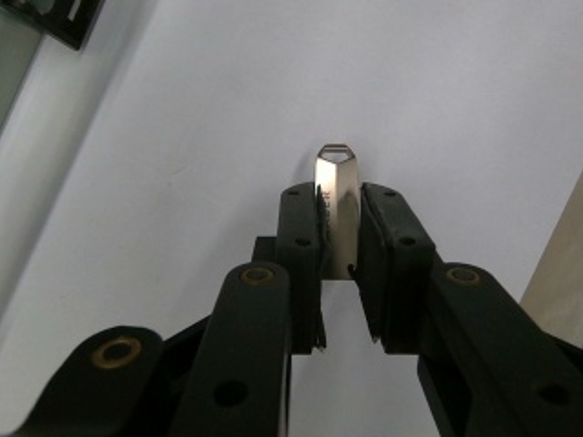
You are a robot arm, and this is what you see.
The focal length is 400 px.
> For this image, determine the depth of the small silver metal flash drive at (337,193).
0.100 metres
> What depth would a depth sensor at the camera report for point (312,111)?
0.124 metres
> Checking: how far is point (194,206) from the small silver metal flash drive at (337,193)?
0.049 metres
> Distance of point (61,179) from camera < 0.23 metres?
yes
